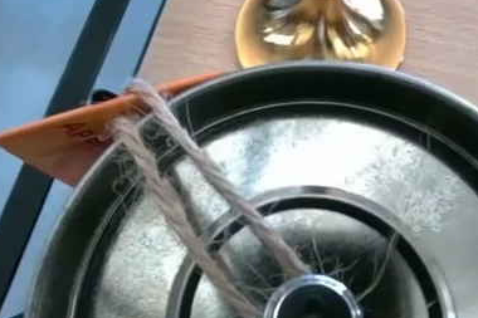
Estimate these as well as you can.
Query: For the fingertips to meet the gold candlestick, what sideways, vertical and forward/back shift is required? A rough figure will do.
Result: right by 1 cm, up by 7 cm, forward by 6 cm
